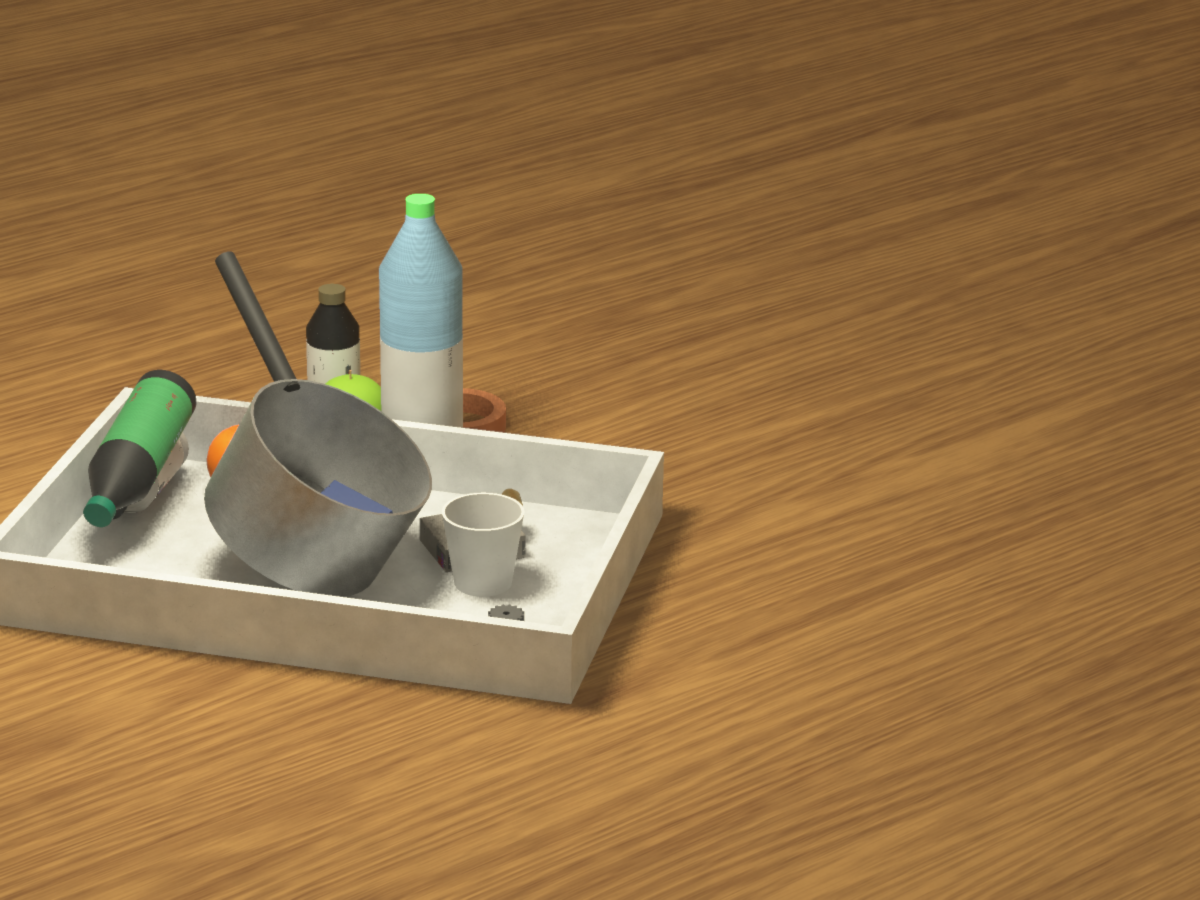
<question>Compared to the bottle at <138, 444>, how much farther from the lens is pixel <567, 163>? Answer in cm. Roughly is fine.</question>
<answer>106</answer>
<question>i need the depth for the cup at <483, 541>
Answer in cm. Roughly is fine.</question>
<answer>302</answer>
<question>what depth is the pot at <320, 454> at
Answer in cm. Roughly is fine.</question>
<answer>314</answer>
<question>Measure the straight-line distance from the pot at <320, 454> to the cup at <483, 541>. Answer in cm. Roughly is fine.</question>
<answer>23</answer>
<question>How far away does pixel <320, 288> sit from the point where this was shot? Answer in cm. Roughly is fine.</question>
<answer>338</answer>
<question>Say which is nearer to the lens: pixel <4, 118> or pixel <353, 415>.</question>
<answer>pixel <353, 415></answer>
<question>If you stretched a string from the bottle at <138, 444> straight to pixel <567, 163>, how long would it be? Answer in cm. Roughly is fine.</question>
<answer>120</answer>
